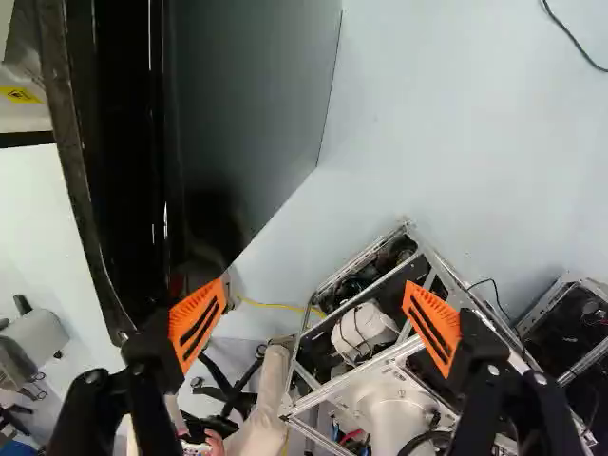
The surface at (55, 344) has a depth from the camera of 1.470 m.
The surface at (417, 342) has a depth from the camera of 0.425 m.
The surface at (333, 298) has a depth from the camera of 0.944 m.
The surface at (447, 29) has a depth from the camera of 0.654 m.
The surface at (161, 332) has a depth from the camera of 0.117 m.
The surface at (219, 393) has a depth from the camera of 1.352 m.
